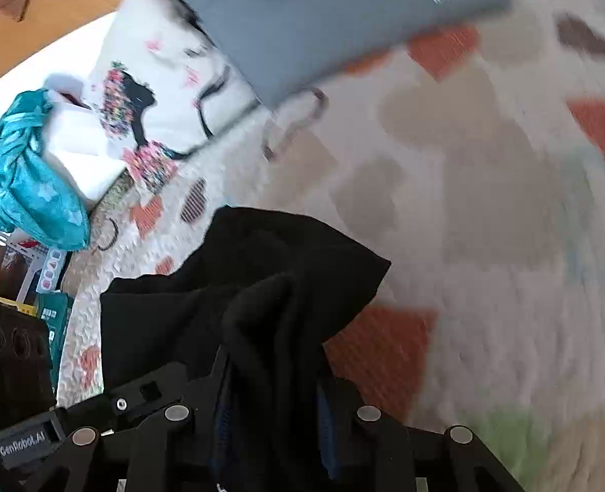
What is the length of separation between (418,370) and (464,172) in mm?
134

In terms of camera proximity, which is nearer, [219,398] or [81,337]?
[219,398]

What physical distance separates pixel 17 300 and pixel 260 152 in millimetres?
999

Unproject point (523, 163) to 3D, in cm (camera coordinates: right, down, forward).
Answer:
(15.1, -5.8, 16.6)

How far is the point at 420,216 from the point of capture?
20.1 centimetres

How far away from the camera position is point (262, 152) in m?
0.39

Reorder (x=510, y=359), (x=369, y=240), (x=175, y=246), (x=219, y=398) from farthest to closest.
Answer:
(x=175, y=246)
(x=369, y=240)
(x=510, y=359)
(x=219, y=398)

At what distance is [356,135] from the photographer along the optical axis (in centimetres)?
27.7

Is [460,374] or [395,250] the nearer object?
[460,374]

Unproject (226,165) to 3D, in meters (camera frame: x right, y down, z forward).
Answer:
(-0.109, -0.119, 0.438)

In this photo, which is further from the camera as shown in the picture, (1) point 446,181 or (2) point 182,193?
(2) point 182,193

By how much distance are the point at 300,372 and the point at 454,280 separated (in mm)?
114

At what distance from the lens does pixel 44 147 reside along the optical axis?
55.8cm

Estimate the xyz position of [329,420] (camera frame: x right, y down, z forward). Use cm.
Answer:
(0.8, 4.6, 7.3)

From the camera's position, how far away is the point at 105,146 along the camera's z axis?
25.47 inches

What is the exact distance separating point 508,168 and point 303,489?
0.711ft

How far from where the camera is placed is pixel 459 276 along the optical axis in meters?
0.17

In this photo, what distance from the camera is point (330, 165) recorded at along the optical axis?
11.15 inches

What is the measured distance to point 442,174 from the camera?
20.4 centimetres

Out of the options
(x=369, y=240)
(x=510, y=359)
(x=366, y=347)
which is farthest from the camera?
(x=369, y=240)

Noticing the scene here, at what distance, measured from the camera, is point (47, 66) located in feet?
1.78

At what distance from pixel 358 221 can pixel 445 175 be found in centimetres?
7.5

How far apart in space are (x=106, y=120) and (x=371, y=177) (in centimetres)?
56.6
